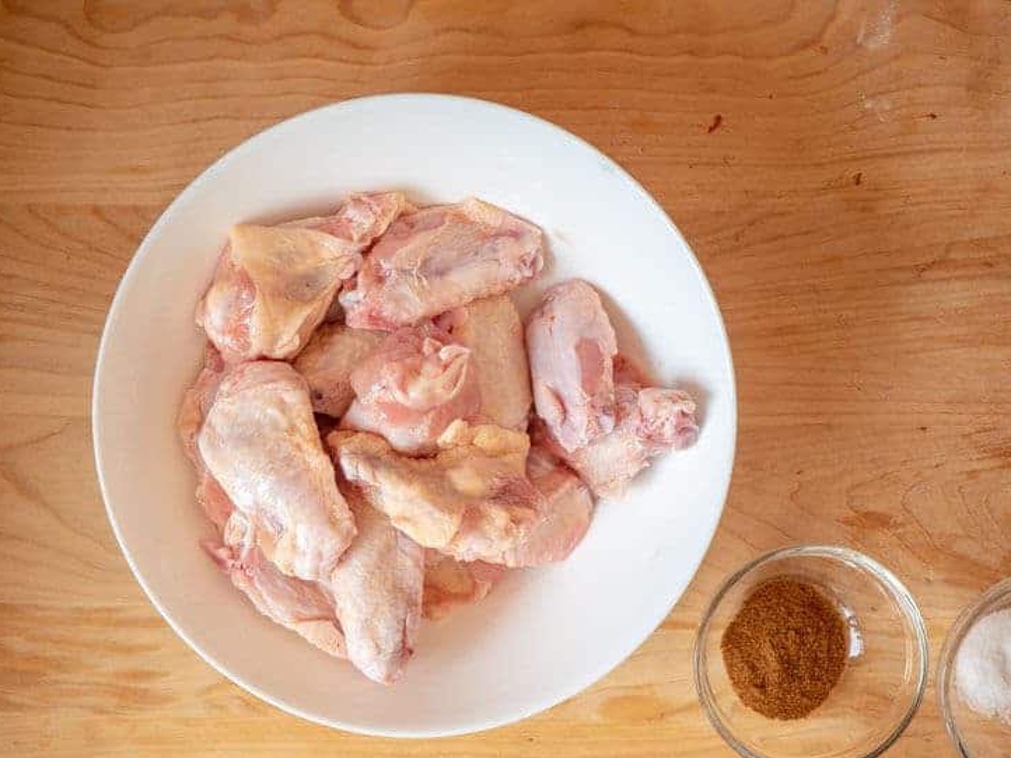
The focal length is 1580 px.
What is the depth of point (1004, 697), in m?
0.656
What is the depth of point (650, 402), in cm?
58.9
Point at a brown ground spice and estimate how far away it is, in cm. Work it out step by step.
Location: (786, 649)
Edges: (775, 718), (797, 580)
Size in the image = sqrt((797 - 775)^2 + (718 - 580)^2) = 140 px
Physical size ≈ 5.6 cm
Depth = focal length * physical size / size in the image = 1580 * 5.6 / 140 = 63.2 cm
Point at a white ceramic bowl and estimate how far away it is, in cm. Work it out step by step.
Location: (530, 604)
Edges: (311, 111), (530, 711)
Size in the image = sqrt((530 - 311)^2 + (711 - 111)^2) = 639 px
Physical size ≈ 23.9 cm
Depth = focal length * physical size / size in the image = 1580 * 23.9 / 639 = 59.1 cm
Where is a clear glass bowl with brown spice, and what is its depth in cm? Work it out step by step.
Location: (812, 659)
Edges: (706, 715), (916, 605)
Size in the image = sqrt((916 - 706)^2 + (715 - 605)^2) = 237 px
Physical size ≈ 9.7 cm
Depth = focal length * physical size / size in the image = 1580 * 9.7 / 237 = 64.7 cm
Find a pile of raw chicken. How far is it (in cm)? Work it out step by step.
Location: (402, 419)
Edges: (196, 495), (612, 335)
Size in the image = sqrt((612 - 196)^2 + (495 - 335)^2) = 446 px
Physical size ≈ 16.7 cm
Depth = focal length * physical size / size in the image = 1580 * 16.7 / 446 = 59.2 cm
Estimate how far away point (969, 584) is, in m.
0.659
